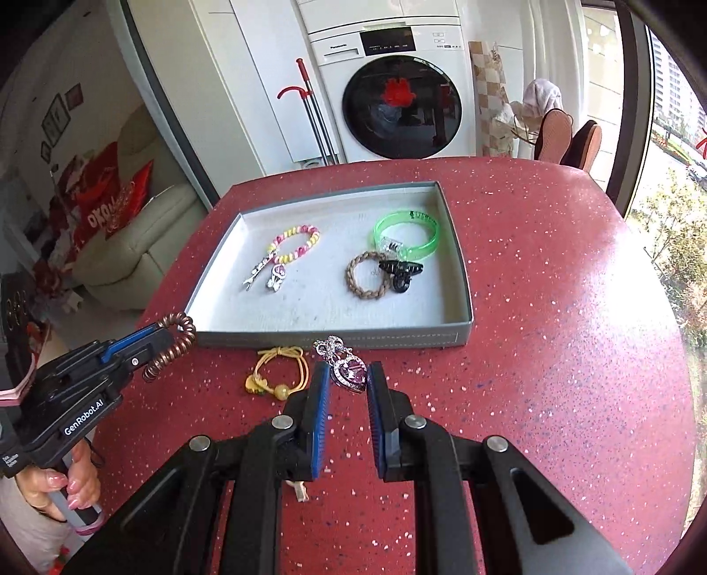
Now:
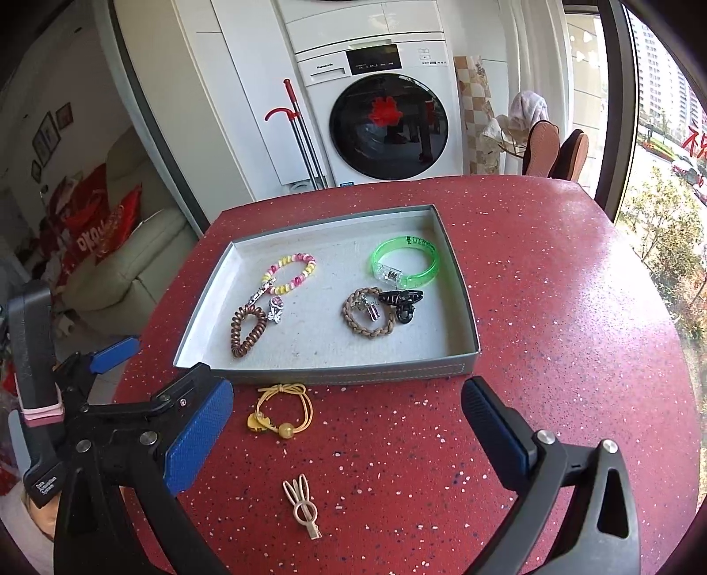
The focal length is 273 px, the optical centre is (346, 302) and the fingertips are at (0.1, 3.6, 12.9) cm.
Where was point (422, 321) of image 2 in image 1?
[419, 291]
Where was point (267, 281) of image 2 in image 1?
[271, 251]
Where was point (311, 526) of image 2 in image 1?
[299, 487]
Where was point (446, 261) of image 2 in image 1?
[446, 235]
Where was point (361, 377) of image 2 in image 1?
[356, 341]
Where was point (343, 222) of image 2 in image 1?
[349, 195]
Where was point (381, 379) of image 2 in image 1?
[376, 345]
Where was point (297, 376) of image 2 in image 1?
[294, 338]
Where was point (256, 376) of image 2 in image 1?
[256, 339]
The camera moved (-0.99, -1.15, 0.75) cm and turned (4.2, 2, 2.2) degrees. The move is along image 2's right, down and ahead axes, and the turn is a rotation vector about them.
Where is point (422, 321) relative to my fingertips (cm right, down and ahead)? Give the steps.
In image 1: (419, 291)
Lens distortion: small
Corrected for the turn = (419, 291) rotated by (-4.2, -2, -2.2) degrees = (409, 308)
Disparity in x = 409 - 422 = -13 px
Pixels from centre = 409 - 346 = 63 px
Depth = (focal length × move right - pixels from centre × move ahead) / disparity = (273 × (-0.99) - 63 × 0.75) / (-13) = (-270.27 - 47.25) / (-13) = -317.52 / (-13) = 24.4 cm
Right of the camera ≈ 7.1 cm
Down from the camera ≈ 1.8 cm
Offset = (right, down, depth) - fingertips = (7.1, 1.8, 24.4) - (0.1, 3.6, 12.9) = (7.0, -1.8, 11.5) cm
Would the fingertips close on that exact spot? no
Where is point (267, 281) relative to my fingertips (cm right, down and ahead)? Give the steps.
In image 1: (271, 251)
Lens distortion: small
Corrected for the turn = (271, 251) rotated by (-4.2, -2, -2.2) degrees = (260, 274)
Disparity in x = 260 - 267 = -7 px, too small to triangulate
Depth ≈ 33.0 cm
Right of the camera ≈ -9.9 cm
Down from the camera ≈ -2.6 cm
Offset = (right, down, depth) - fingertips = (-9.9, -2.6, 33.0) - (0.1, 3.6, 12.9) = (-10.0, -6.2, 20.1) cm
Would the fingertips close on that exact spot? no
